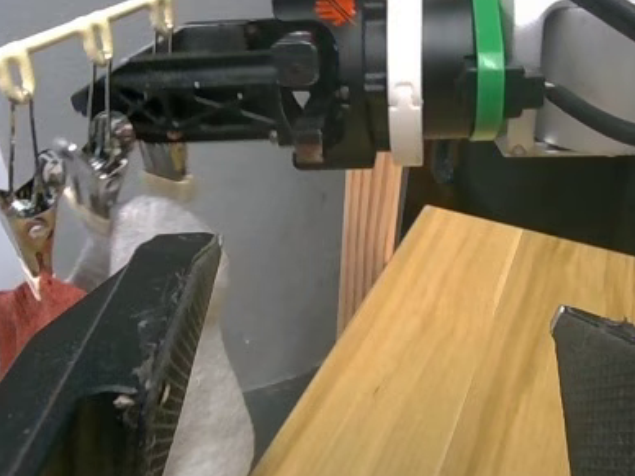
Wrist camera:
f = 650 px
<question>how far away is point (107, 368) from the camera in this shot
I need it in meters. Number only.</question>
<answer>0.067</answer>
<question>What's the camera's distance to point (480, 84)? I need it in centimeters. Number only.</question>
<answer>19.9</answer>
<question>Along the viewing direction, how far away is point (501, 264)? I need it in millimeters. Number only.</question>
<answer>528</answer>
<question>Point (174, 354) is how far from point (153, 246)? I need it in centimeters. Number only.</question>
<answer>2.1</answer>
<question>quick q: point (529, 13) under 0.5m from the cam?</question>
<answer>yes</answer>
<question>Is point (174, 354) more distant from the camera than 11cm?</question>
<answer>no</answer>
